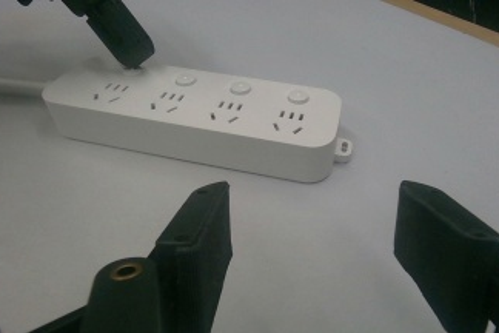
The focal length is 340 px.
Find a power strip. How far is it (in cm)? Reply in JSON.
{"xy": [250, 125], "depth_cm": 20.9}
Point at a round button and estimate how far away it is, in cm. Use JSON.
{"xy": [241, 88], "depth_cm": 23.4}
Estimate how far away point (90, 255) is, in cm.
17.5
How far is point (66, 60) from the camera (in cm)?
31.4
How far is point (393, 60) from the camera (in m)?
0.344
